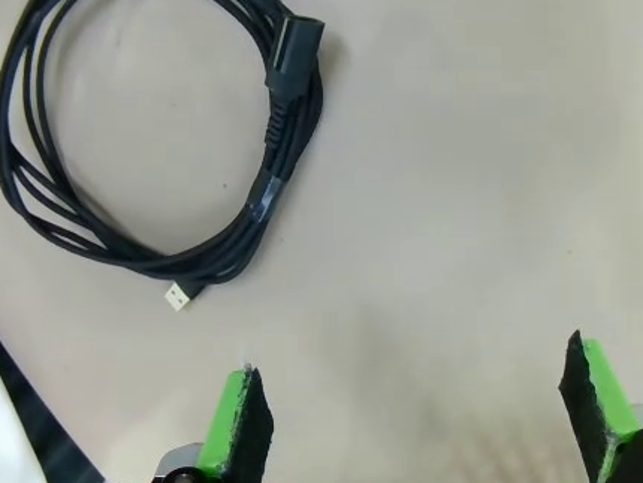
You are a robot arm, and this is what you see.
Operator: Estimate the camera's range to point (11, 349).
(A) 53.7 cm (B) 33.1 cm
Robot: B
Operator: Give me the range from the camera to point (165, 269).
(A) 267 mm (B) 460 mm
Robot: A
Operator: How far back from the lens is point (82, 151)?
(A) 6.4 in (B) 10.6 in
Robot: B
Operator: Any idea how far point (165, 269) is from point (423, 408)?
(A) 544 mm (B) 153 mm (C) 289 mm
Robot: B
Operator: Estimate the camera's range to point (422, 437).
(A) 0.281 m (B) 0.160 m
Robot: A
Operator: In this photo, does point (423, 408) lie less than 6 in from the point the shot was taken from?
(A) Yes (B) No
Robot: B
